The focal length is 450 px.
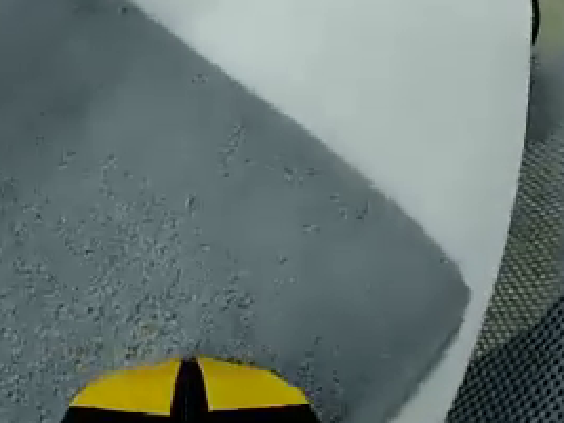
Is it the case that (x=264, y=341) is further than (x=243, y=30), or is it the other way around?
(x=243, y=30)

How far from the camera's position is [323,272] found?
0.14m

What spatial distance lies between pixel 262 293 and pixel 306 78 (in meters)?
0.09

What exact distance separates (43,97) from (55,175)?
0.114ft

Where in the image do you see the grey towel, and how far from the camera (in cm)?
[53, 215], 12.8 cm

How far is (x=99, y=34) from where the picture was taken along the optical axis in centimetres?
16.0

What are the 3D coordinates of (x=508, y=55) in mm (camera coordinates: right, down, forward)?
(124, -77, 204)

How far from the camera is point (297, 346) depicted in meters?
0.12

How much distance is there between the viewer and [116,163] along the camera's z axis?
0.14 metres

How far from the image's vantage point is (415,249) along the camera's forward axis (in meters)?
0.14

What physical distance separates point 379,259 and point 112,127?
100 mm

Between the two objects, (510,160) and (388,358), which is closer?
(388,358)

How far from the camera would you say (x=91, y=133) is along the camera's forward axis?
14.1 centimetres

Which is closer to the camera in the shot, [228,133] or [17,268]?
[17,268]

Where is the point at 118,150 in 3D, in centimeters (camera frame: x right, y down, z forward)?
(-5.4, -2.0, 14.0)

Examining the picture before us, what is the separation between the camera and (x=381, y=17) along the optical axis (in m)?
0.20

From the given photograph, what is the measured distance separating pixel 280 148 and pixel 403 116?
0.06 metres

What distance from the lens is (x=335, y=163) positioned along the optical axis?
15.2cm
